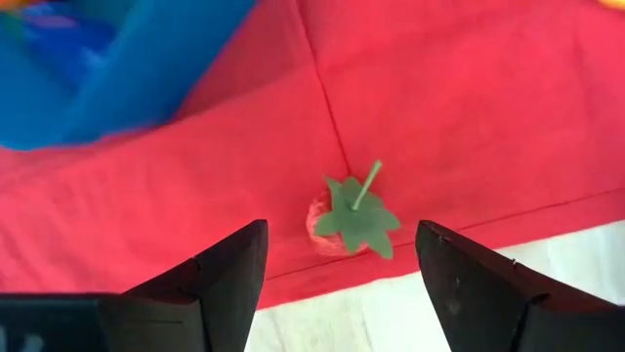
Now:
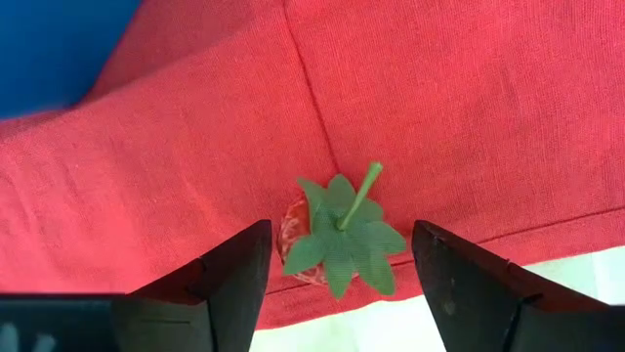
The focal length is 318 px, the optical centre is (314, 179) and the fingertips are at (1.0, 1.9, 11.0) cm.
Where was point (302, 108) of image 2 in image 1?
[325, 128]
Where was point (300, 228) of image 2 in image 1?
[324, 208]
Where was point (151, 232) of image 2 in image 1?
[207, 220]
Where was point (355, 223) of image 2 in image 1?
[364, 207]
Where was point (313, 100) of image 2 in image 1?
[333, 122]
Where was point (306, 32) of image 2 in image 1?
[330, 77]
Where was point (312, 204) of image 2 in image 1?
[333, 192]
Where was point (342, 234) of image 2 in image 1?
[354, 212]
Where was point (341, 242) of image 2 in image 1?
[353, 220]
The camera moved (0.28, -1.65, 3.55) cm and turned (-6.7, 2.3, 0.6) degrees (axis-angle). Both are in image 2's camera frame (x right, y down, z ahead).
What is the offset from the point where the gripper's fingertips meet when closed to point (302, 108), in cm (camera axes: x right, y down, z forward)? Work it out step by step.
In image 1: (325, 128)
Lens distortion: small
With the camera's turn undone = (325, 128) rotated by (6.7, -2.3, -0.6) degrees = (312, 89)
Shift in y = 89 - 108 = -19 px
Pixels from centre = 89 - 179 = -90 px
Depth = (focal length * move down - pixels from centre * move ahead) / shift = (318 * (-1.65) - (-90) * 3.55) / (-19) = (-524.7 - (-319.5)) / (-19) = -205.2 / (-19) = 10.8 cm
Right of the camera = (x - centre x) * depth / focal length = (302 - 314) * 10.8 / 318 = -0.4 cm
Down from the camera = (y - centre y) * depth / focal length = (108 - 179) * 10.8 / 318 = -2.4 cm
Offset = (right, down, depth) - fingertips = (-0.4, -2.4, 10.8) - (1.0, 1.9, 11.0) = (-1.4, -4.3, -0.2) cm
Between the fingers? no
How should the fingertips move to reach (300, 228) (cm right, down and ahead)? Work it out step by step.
In image 1: (324, 208)
Lens distortion: small
With the camera's turn undone = (324, 208) rotated by (6.7, -2.3, -0.6) degrees = (311, 171)
Shift in y = 171 - 228 = -57 px
Pixels from centre = 171 - 179 = -8 px
Depth = (focal length * move down - pixels from centre * move ahead) / shift = (318 * (-1.65) - (-8) * 3.55) / (-57) = (-524.7 - (-28.4)) / (-57) = -496.3 / (-57) = 8.7 cm
Right of the camera = (x - centre x) * depth / focal length = (300 - 314) * 8.7 / 318 = -0.4 cm
Down from the camera = (y - centre y) * depth / focal length = (228 - 179) * 8.7 / 318 = 1.3 cm
Offset = (right, down, depth) - fingertips = (-0.4, 1.3, 8.7) - (1.0, 1.9, 11.0) = (-1.4, -0.6, -2.3) cm
Between the fingers? maybe
